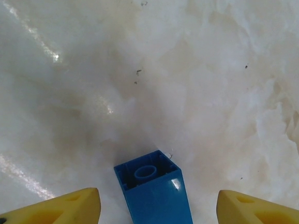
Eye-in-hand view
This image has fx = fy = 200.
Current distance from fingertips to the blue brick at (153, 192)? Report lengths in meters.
Roughly 0.009m.
